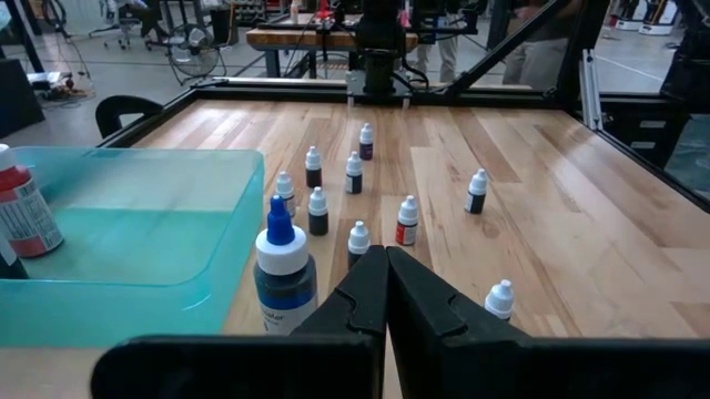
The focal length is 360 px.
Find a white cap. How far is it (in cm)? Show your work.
Pixel: (499, 299)
Endpoints: (485, 299), (513, 299)
Size in the image = 513 − 485 = 28 px
True size ≈ 1.8 cm
Depth = focal length × true size ÷ size in the image = 360 × 1.8 ÷ 28 = 23.1 cm
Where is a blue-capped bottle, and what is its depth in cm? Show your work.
Pixel: (284, 270)
Endpoints: (254, 268), (312, 260)
Size in the image = √((312 − 254)² + (268 − 260)²) = 59 px
True size ≈ 3.1 cm
Depth = focal length × true size ÷ size in the image = 360 × 3.1 ÷ 59 = 18.9 cm
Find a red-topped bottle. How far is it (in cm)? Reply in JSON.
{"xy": [30, 231], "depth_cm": 30.3}
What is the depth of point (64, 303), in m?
0.214
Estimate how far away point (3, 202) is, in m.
0.282
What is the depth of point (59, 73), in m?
3.233
